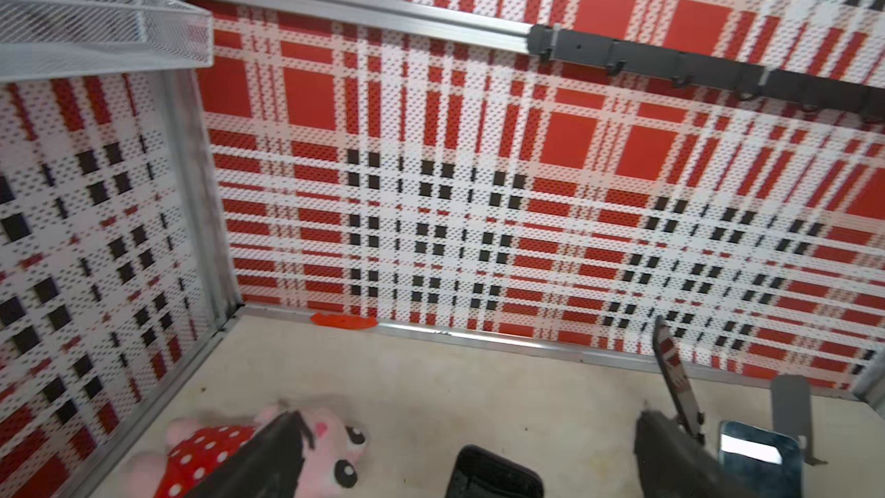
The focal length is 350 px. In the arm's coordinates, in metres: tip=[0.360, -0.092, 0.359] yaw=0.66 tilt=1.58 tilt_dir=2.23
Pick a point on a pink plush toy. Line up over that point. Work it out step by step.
Pink plush toy: pixel (160, 477)
Spot straight below the gripper: below the picture
Gap right in the picture ≈ -0.240 m
Gap up in the picture ≈ 0.137 m
Picture right, in the arm's axes = (cos(yaw), sin(yaw)) = (cos(0.66), sin(0.66)) = (0.790, 0.613)
Picture up, in the arm's axes = (-sin(yaw), cos(yaw)) = (-0.613, 0.790)
Move = gap right · picture right + gap up · picture up = -0.240 · (0.790, 0.613) + 0.137 · (-0.613, 0.790) = (-0.274, -0.039) m
Goal = tip + move = (0.360, -0.092) + (-0.274, -0.039) = (0.086, -0.131) m
Length of the move = √((-0.274)² + (-0.039)²) = 0.277 m
Lined up to begin with (within 0.02 m)? 0.277 ≥ 0.02, so no
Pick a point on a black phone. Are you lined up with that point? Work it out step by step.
Black phone: pixel (494, 496)
Spot straight below the gripper: below the picture
Gap right in the picture ≈ 0.052 m
Gap up in the picture ≈ 0.094 m
Picture right, in the arm's axes = (cos(yaw), sin(yaw)) = (cos(0.66), sin(0.66)) = (0.790, 0.613)
Picture up, in the arm's axes = (-sin(yaw), cos(yaw)) = (-0.613, 0.790)
Move = gap right · picture right + gap up · picture up = 0.052 · (0.790, 0.613) + 0.094 · (-0.613, 0.790) = (-0.017, 0.106) m
Goal = tip + move = (0.360, -0.092) + (-0.017, 0.106) = (0.343, 0.014) m
Length of the move = √((-0.017)² + 0.106²) = 0.107 m
Lined up (within 0.02 m)? 0.107 ≥ 0.02, so no
